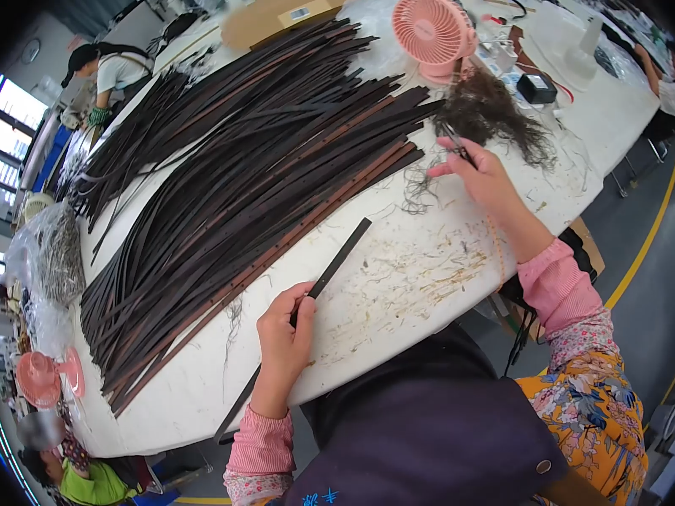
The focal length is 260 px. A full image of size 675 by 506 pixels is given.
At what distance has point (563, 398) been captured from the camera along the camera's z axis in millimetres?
136

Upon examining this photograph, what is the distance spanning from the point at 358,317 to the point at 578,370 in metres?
0.28

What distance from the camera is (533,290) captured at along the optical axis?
0.892ft

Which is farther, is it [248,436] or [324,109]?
[324,109]

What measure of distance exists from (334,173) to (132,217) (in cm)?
53.2

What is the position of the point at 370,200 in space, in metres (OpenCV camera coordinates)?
(0.048, -0.077, 0.375)

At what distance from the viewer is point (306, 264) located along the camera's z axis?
37.1cm

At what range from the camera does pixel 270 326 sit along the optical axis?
0.28 meters

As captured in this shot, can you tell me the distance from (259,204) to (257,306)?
0.521 ft

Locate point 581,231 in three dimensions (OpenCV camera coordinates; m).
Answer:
(0.706, -0.074, 0.499)

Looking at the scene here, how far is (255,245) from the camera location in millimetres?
386

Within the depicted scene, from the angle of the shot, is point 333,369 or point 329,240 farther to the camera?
point 329,240

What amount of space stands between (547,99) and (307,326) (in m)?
0.59

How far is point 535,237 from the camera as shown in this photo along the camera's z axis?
0.25 meters

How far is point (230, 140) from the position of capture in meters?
0.41

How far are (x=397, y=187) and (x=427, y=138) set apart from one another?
106mm

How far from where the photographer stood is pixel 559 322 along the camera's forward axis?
238 mm

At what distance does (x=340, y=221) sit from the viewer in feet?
1.24

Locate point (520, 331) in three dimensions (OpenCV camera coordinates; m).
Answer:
(0.430, 0.183, 0.477)

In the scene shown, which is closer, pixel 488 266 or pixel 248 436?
pixel 248 436

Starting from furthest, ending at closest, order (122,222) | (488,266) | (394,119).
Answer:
(122,222) → (394,119) → (488,266)

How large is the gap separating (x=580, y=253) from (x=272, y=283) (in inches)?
29.14

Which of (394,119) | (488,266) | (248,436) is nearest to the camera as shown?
(248,436)
